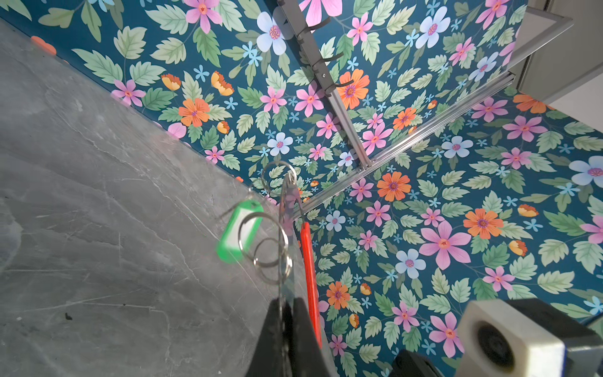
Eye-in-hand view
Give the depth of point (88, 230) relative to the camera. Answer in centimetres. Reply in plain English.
Relative to the camera, point (88, 230) sits at a depth of 28.7 cm.
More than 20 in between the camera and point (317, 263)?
Yes.
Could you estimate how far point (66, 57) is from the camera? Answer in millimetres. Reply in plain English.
The camera is separated from point (66, 57) by 404 mm.
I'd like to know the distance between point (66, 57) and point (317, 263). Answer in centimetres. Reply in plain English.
Measured in 3D, the distance from point (66, 57) to point (317, 263) is 87.8 cm.
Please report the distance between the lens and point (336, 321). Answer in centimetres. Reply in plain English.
Point (336, 321) has a depth from the camera of 73.8 cm.
